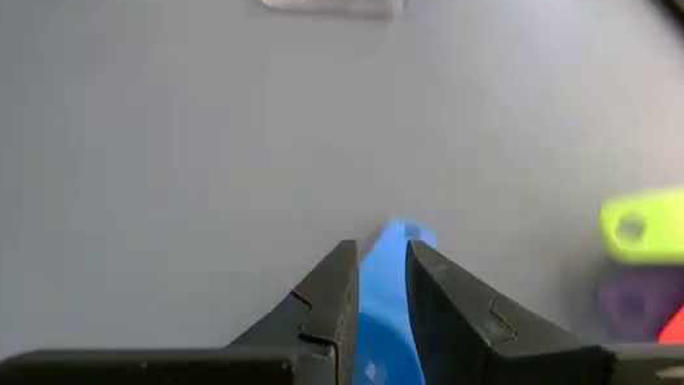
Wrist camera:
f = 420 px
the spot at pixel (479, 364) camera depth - 64 millimetres
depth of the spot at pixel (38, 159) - 245 millimetres
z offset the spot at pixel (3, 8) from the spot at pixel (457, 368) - 252 millimetres
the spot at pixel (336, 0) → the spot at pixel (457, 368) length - 364 millimetres
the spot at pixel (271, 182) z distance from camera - 255 millimetres
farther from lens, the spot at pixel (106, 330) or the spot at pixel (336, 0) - the spot at pixel (336, 0)
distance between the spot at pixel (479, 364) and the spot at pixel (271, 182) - 204 millimetres
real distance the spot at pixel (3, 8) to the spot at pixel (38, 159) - 168 millimetres
